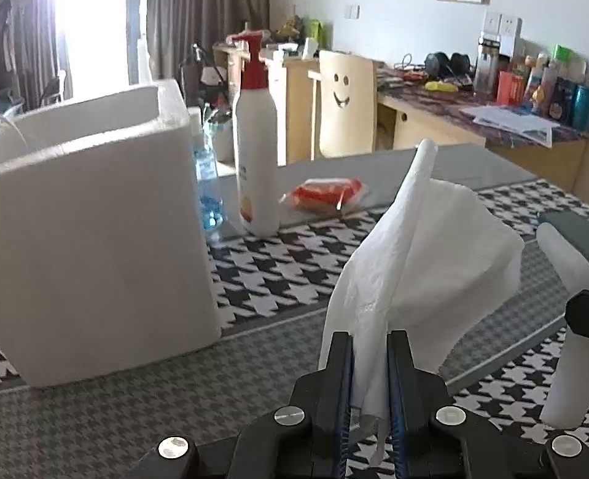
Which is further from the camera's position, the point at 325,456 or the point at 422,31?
the point at 422,31

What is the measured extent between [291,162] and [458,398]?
1760 millimetres

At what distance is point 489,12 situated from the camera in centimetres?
110.3

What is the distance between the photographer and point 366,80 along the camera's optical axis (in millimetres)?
1006

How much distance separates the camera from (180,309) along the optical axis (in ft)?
0.768

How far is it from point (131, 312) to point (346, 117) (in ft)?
3.556

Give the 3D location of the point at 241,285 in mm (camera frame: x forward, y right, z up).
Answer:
(319, -45, -39)

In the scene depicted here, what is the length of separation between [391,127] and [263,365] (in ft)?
3.298

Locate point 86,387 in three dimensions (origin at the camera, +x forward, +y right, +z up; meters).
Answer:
(0.226, -0.153, -0.101)

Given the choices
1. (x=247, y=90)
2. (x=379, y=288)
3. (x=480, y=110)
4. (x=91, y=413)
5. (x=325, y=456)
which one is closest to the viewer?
(x=325, y=456)

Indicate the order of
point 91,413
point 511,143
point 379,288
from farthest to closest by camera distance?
point 511,143
point 91,413
point 379,288

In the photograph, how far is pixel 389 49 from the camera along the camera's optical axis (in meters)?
1.724

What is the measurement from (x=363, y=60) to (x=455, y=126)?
1.256ft

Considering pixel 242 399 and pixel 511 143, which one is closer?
pixel 242 399

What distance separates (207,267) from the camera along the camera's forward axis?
9.06 inches

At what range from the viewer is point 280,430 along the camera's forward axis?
75 mm

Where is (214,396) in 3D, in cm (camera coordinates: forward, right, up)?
(22.6, -5.5, -10.0)

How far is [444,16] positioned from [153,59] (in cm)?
264.7

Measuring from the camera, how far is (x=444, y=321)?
120 millimetres

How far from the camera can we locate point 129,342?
9.04 inches

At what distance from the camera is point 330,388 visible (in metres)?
0.091

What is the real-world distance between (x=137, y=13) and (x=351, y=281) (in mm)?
3759

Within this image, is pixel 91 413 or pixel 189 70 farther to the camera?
pixel 189 70
